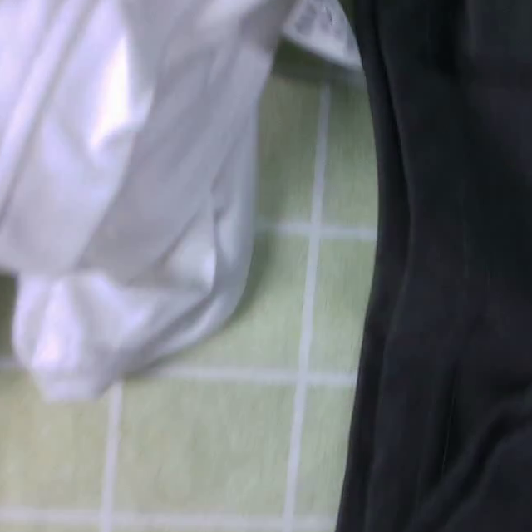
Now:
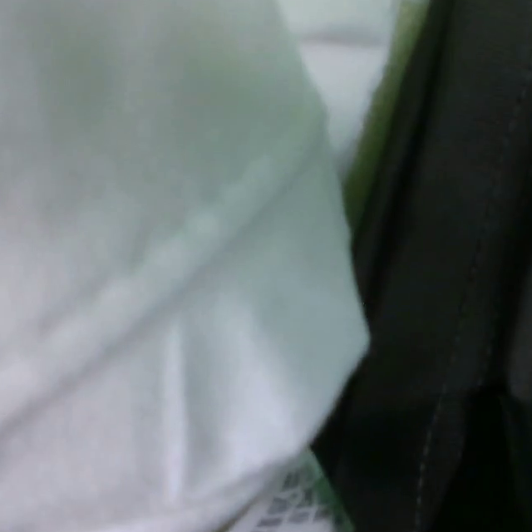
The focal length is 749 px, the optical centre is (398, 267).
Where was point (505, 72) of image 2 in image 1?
out of view
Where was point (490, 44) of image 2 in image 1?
out of view
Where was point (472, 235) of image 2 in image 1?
out of view
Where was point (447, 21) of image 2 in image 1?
out of view
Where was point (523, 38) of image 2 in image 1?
out of view
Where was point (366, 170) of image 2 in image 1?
out of view
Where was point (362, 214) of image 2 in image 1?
out of view
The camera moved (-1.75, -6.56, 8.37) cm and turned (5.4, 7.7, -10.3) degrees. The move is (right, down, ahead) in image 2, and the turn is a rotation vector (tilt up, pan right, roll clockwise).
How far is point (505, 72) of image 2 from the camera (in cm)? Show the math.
Match in image 1: out of view, so can't triangulate
Depth by eye ≈ 12.7 cm
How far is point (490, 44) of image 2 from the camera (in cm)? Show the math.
Match in image 1: out of view, so can't triangulate
Depth by eye ≈ 12.7 cm
